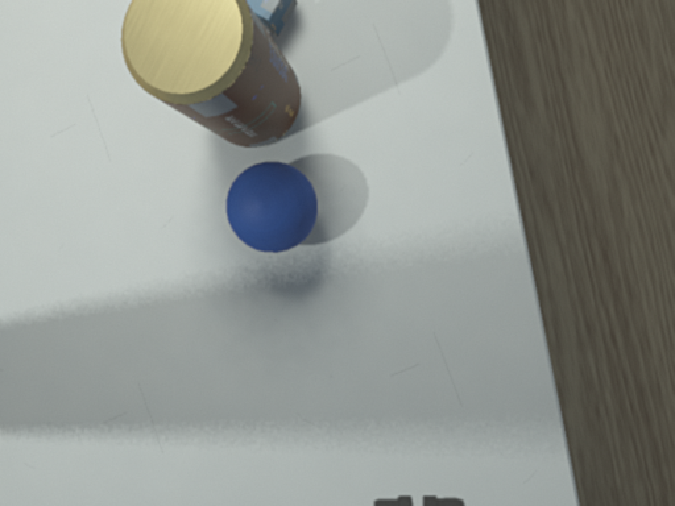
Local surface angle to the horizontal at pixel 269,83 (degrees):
90
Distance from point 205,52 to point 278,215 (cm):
10
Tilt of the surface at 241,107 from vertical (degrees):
0
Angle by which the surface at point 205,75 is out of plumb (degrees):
90
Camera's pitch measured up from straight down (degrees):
8
